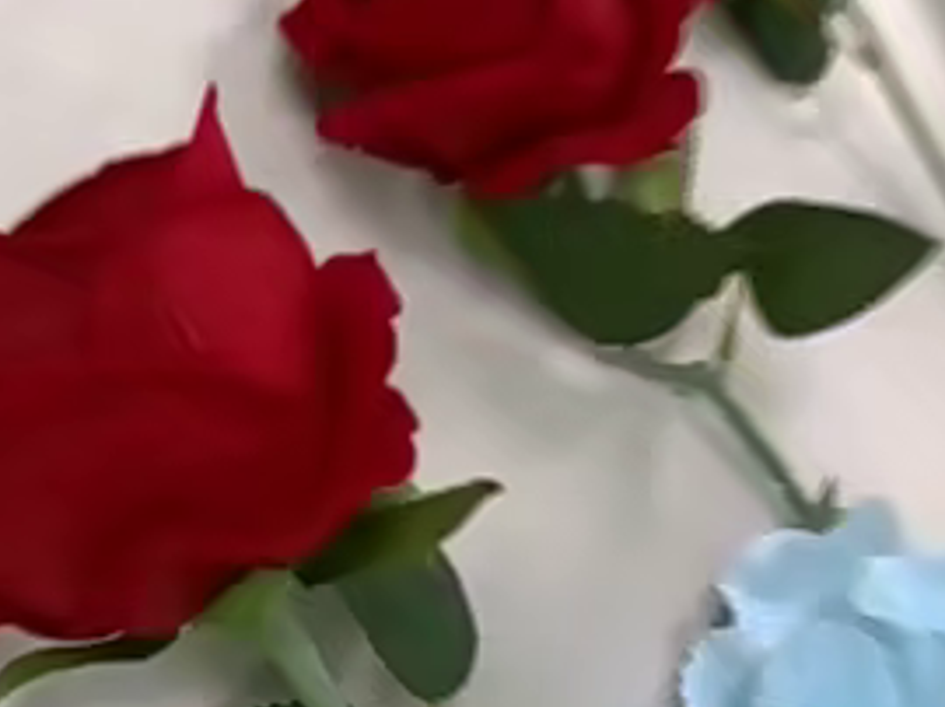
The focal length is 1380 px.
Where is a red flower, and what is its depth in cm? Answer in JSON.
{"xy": [138, 397], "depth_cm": 16.9}
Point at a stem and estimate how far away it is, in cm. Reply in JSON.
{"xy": [264, 614], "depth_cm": 19.7}
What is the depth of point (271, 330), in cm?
18.3
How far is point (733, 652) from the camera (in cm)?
31.0
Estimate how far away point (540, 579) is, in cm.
30.1
